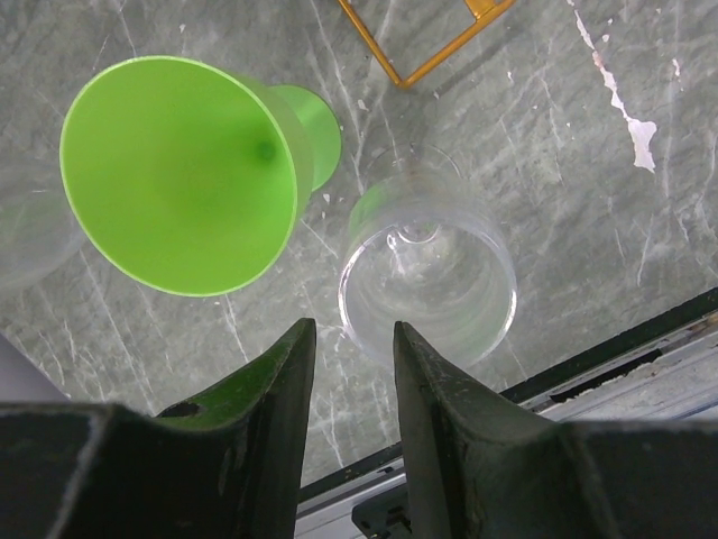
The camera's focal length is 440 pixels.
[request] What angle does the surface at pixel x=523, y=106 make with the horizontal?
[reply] 0°.
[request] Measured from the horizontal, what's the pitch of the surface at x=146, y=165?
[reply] 80°.
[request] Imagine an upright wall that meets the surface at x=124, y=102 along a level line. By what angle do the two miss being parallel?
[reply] 13°.
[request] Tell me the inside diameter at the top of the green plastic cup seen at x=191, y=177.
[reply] 7.7 cm.
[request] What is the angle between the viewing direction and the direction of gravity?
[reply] 21°.
